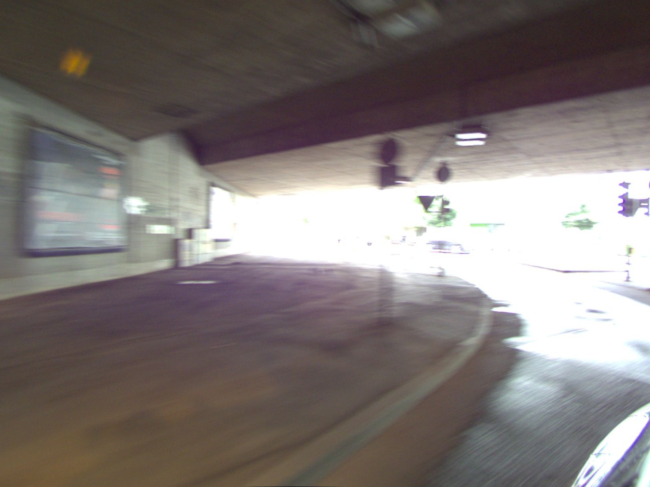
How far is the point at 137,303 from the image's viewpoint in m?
7.34

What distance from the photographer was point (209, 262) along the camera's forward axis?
17.0 metres

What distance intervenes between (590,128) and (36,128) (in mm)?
13848

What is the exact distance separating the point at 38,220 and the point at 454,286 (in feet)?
34.1

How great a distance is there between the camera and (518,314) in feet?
27.4

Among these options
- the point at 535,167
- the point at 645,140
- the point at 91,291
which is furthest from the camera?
the point at 535,167

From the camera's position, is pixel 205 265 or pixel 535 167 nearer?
pixel 205 265

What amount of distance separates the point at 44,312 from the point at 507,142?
43.6ft

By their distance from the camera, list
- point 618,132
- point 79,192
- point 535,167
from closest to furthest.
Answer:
point 79,192, point 618,132, point 535,167

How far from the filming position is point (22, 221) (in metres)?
7.84

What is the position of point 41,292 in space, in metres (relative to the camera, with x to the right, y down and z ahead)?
(-6.17, 1.02, 8.32)

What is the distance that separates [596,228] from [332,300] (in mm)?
38753

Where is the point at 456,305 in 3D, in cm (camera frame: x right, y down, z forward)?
(273, 126, 872)

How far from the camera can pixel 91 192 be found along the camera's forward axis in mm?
9976

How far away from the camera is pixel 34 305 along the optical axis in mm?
6942

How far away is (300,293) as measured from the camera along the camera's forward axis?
30.4 ft

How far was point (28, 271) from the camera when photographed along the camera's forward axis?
26.3ft

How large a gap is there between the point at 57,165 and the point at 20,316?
161 inches

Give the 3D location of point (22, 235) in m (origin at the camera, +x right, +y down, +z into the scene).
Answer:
(-6.24, -0.16, 7.85)

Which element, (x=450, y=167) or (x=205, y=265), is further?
(x=450, y=167)

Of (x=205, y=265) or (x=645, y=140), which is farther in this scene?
(x=205, y=265)

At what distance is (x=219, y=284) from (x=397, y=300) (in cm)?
462

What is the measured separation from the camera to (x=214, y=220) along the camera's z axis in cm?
1994
